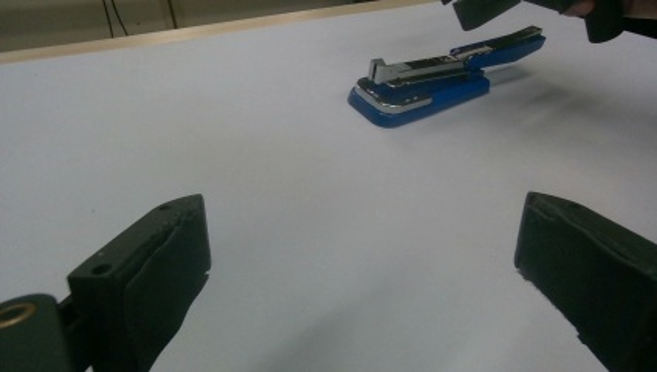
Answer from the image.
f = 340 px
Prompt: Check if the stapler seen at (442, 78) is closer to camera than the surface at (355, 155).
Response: nope

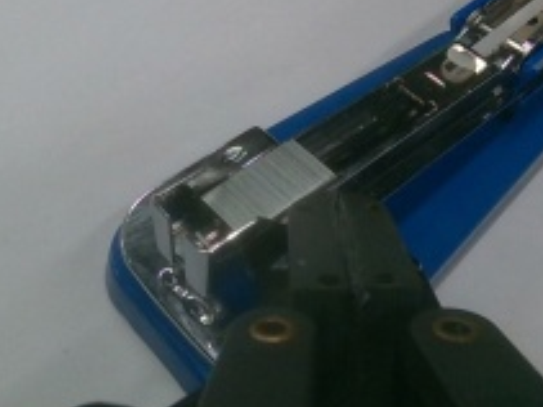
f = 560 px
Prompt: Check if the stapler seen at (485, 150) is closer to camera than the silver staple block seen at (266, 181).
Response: nope

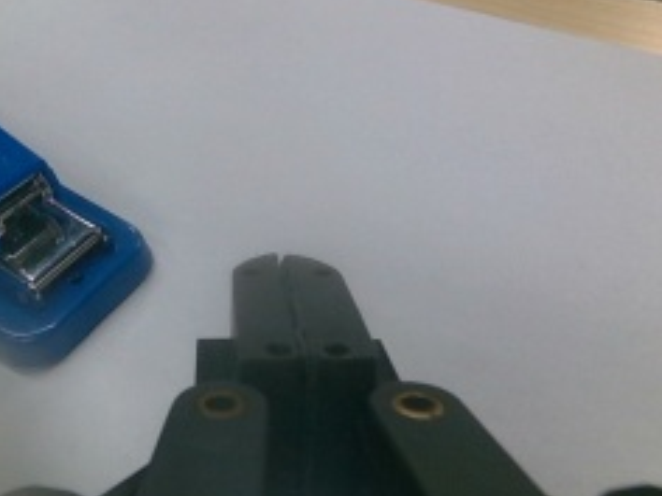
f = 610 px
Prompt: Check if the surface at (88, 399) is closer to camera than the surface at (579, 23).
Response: yep

